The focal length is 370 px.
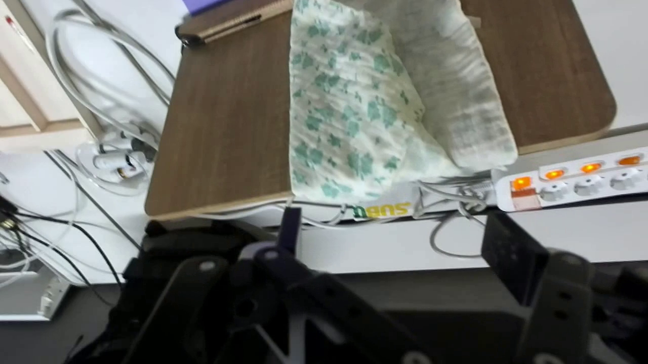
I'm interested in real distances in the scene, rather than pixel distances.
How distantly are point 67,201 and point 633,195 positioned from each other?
3.457ft

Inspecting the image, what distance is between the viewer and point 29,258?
96.5 cm

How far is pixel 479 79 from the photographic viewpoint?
0.867 feet

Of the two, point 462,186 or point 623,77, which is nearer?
point 623,77

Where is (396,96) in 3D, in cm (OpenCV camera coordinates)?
(5.1, -6.2, 26.6)

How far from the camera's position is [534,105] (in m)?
0.25

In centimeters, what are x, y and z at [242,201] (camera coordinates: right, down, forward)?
(-7.3, 1.6, 32.5)

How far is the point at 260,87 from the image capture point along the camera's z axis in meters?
0.38

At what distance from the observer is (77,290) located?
1.08 m

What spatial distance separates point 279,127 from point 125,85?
0.36 meters

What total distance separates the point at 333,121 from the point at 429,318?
0.23 metres

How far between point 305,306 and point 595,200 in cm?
65.4

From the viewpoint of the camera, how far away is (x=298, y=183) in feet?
0.98

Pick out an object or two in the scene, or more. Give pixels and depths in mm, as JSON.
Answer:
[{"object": "cloth", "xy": [354, 111], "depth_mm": 289}]

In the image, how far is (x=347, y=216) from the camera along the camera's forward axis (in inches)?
27.05

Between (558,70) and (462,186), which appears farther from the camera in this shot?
(462,186)

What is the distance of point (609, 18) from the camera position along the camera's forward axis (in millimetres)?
408

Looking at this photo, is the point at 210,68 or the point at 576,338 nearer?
the point at 576,338
